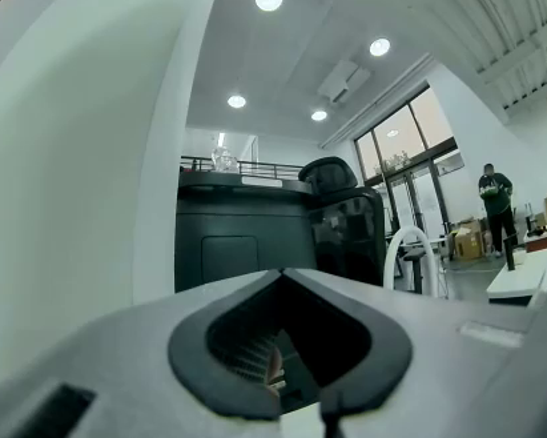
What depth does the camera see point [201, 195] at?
1.8 feet
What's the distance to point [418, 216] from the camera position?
16.0 feet
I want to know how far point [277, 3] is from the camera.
7.8 feet
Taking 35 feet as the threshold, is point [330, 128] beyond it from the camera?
nope
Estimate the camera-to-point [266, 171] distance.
18.2 feet
